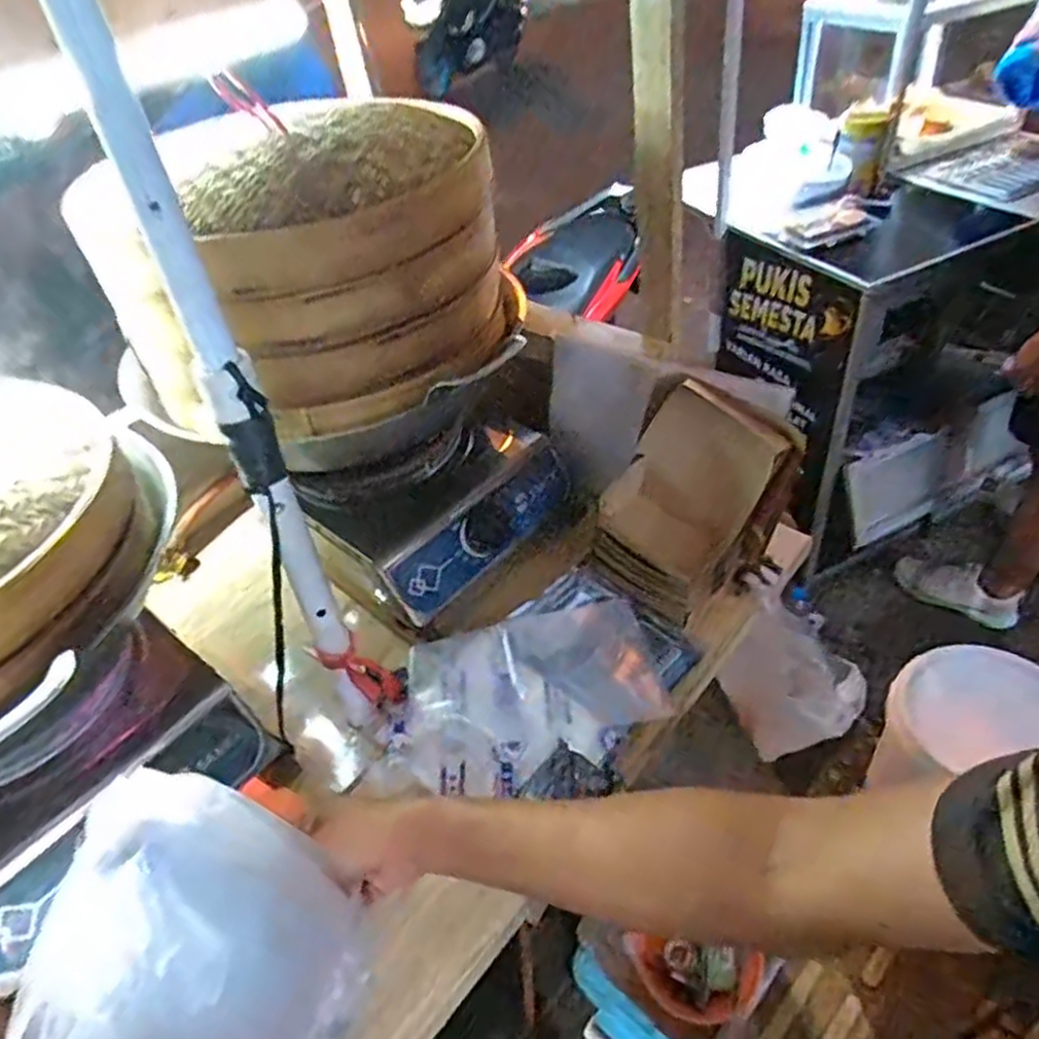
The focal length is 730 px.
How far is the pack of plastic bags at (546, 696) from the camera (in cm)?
74.4
